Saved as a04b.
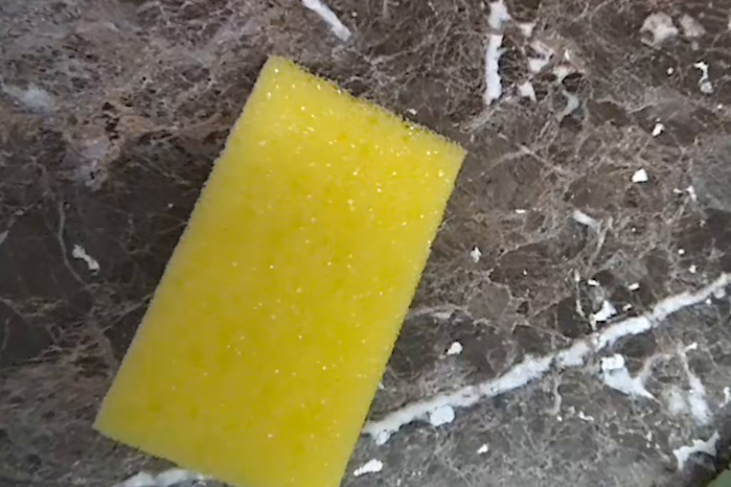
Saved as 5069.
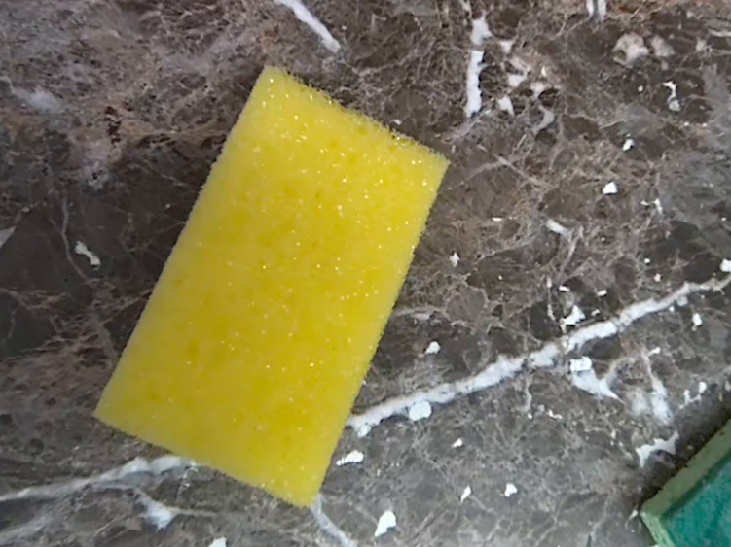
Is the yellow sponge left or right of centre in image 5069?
left
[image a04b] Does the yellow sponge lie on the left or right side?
left
